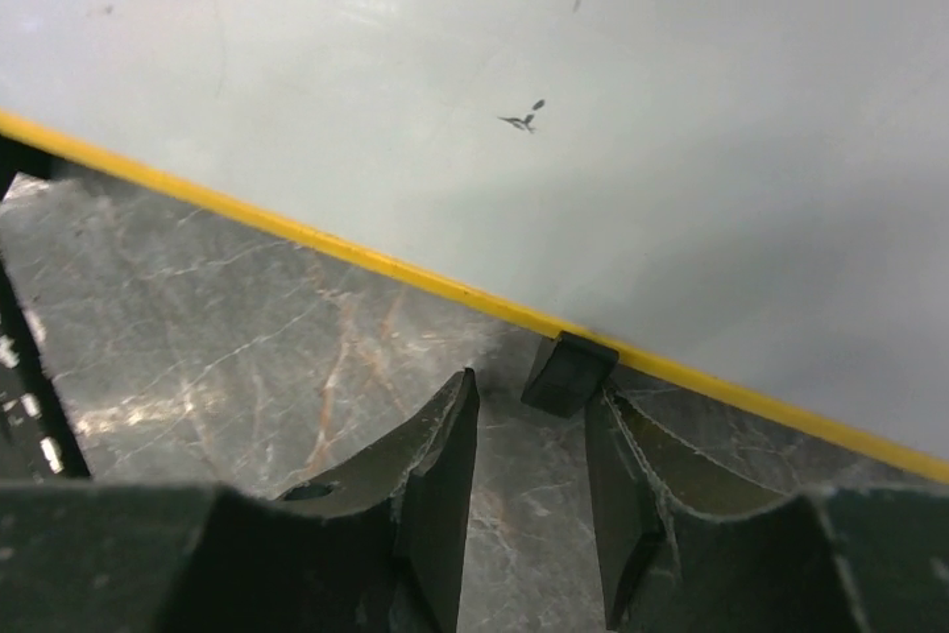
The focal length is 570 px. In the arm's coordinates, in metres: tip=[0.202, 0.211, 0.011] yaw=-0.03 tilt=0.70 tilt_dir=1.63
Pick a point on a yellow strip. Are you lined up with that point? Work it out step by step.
Yellow strip: at (94, 161)
Spot straight below the gripper: (530, 382)
Offset right in the picture ≈ -0.119 m
Offset up in the picture ≈ 0.058 m
Picture right, in the arm's axes = (cos(yaw), sin(yaw)) = (cos(-0.03), sin(-0.03)) = (1.000, -0.030)
Picture up, in the arm's axes = (-sin(yaw), cos(yaw)) = (0.030, 1.000)
Move = offset right × picture right + offset up × picture up = -0.119 × (1.000, -0.030) + 0.058 × (0.030, 1.000) = (-0.117, 0.062) m
Target = tip + move = (0.202, 0.211) + (-0.117, 0.062) = (0.085, 0.273) m
Length of the move = √((-0.117)² + 0.062²) = 0.132 m
Lined up (within 0.02 m)? 0.132 ≥ 0.02, so no
